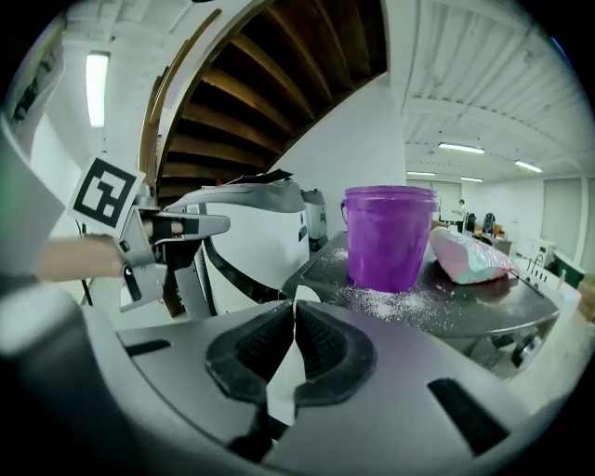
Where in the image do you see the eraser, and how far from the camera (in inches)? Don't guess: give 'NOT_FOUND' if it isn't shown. NOT_FOUND
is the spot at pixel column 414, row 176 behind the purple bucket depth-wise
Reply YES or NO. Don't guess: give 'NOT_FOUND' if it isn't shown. YES
